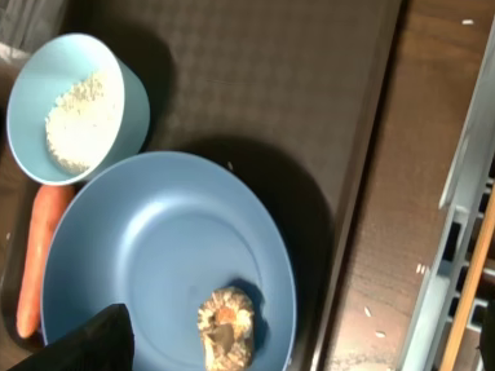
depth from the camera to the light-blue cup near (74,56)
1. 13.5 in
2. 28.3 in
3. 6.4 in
1.
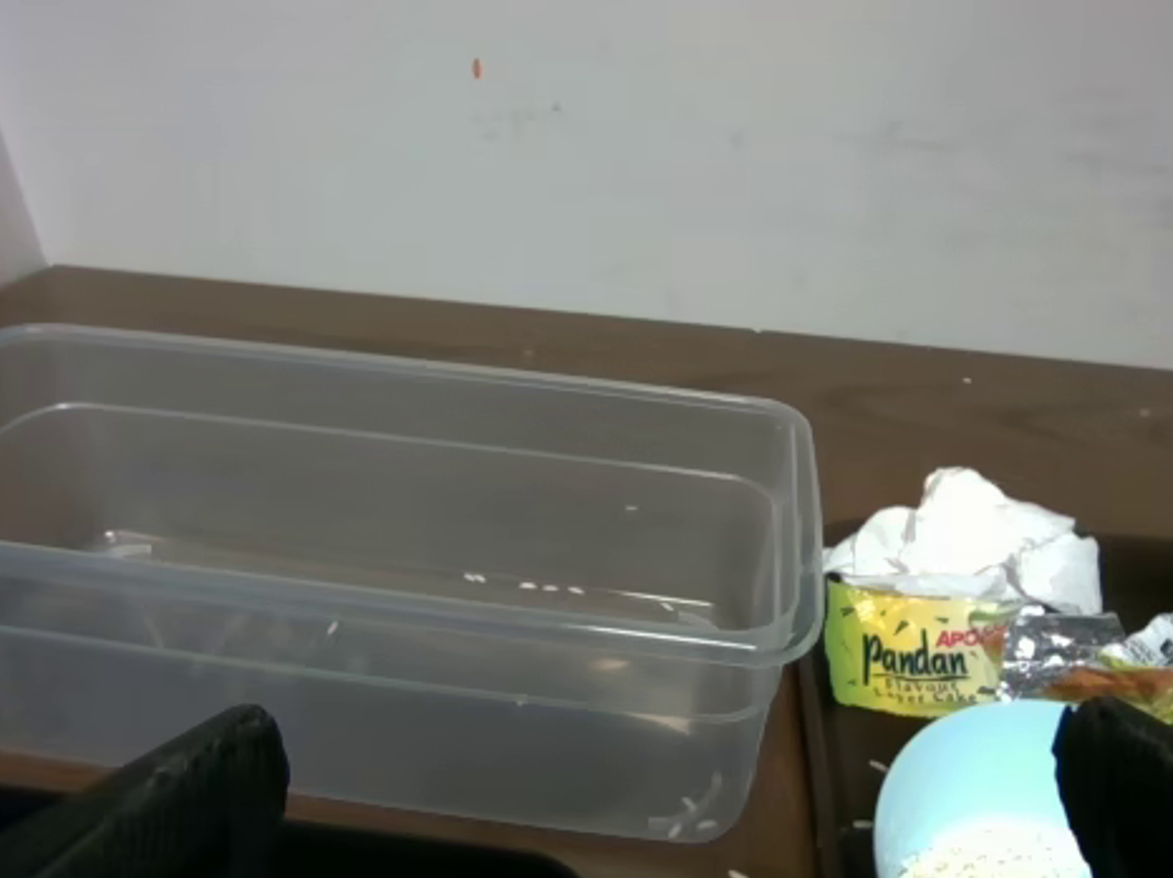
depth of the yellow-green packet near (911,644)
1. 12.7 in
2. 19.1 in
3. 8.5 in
1.
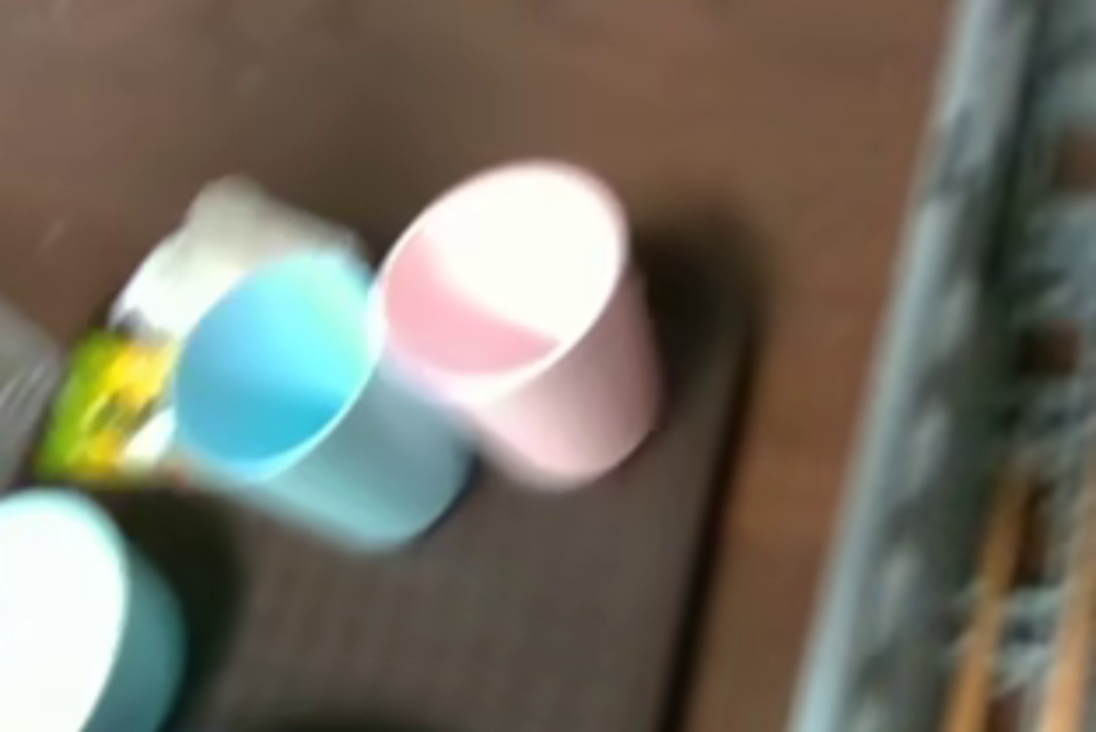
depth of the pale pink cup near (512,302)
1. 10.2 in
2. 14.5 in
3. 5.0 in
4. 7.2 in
2.
